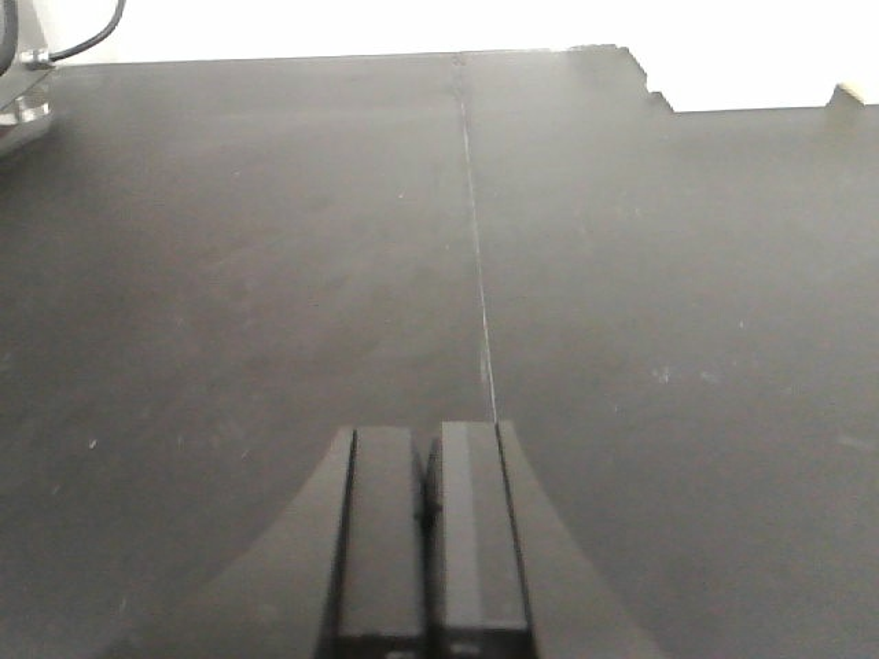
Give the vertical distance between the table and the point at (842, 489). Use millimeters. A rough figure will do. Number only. 0
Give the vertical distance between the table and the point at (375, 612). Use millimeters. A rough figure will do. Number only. 156
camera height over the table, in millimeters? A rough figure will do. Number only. 228
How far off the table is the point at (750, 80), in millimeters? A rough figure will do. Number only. 28
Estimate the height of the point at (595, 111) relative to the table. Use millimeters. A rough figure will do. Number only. 0
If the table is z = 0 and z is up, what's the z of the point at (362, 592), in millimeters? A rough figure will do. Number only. 154
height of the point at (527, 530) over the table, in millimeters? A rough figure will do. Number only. 152
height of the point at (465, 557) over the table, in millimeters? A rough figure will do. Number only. 154
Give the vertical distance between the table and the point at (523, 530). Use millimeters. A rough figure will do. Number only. 153
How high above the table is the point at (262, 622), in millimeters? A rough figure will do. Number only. 163
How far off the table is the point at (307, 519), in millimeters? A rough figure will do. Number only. 154
